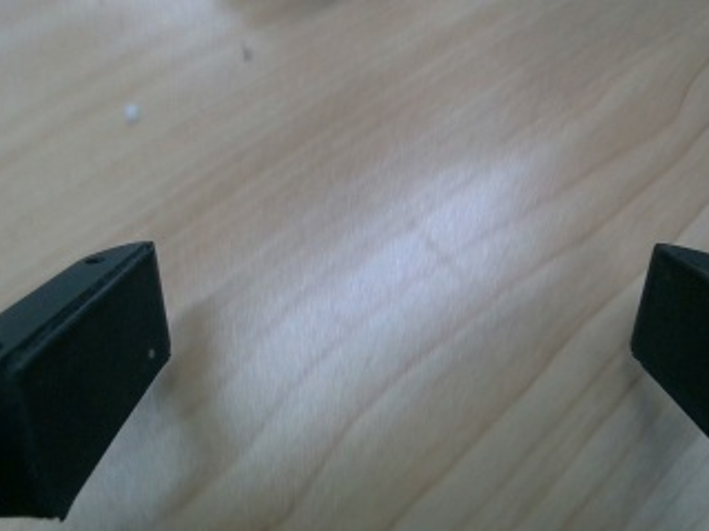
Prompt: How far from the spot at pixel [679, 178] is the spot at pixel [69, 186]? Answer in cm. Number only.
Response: 14.9

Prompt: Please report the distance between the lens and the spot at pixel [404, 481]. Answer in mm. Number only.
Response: 92

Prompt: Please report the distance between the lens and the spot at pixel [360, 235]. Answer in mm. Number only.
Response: 111

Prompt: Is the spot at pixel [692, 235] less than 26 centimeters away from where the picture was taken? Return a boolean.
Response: True

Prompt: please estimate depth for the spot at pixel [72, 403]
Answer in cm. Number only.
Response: 6.3

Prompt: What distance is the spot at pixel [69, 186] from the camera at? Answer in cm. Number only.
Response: 11.8

